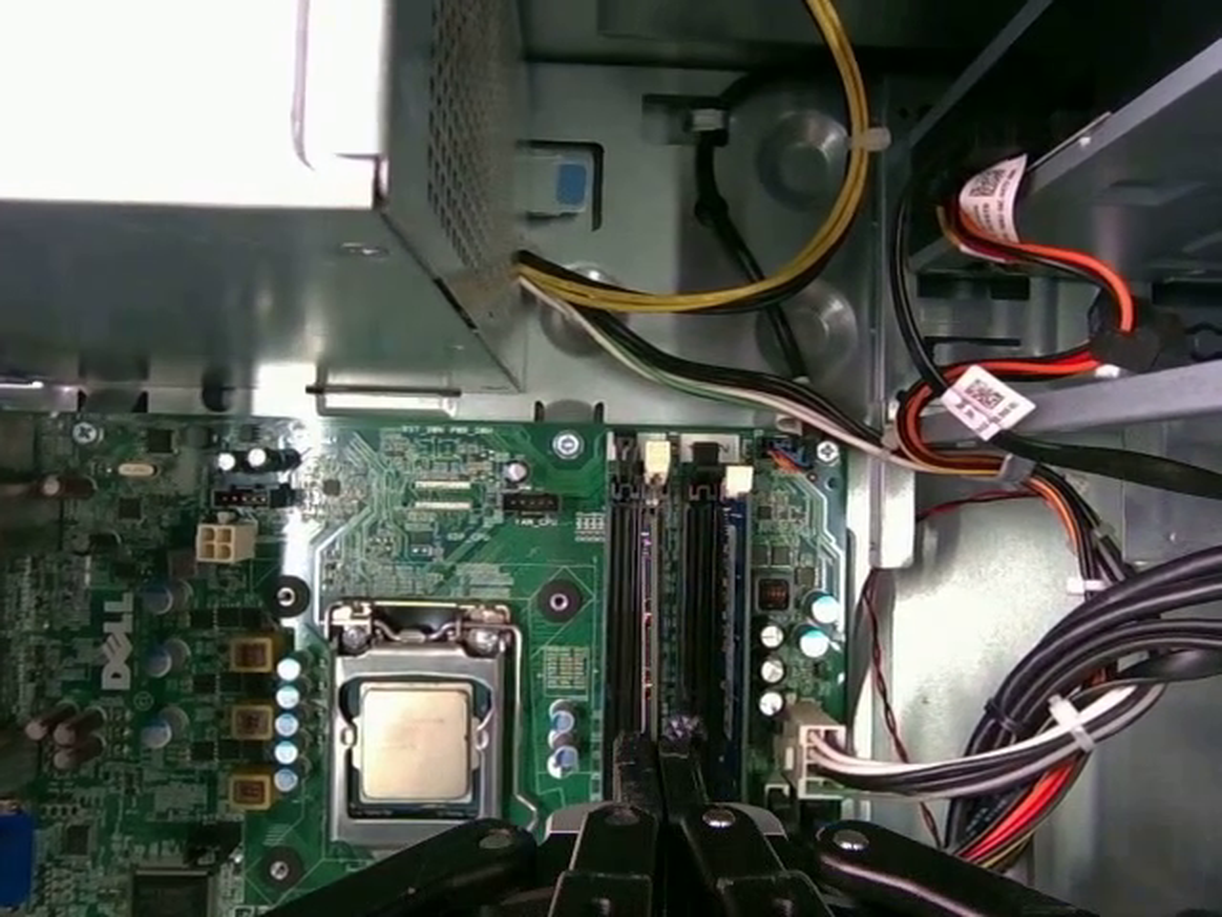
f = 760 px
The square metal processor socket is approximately 3.0 centimeters in width.
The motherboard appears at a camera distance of 20.6 centimeters.
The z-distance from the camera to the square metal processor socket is 20.3 centimeters.
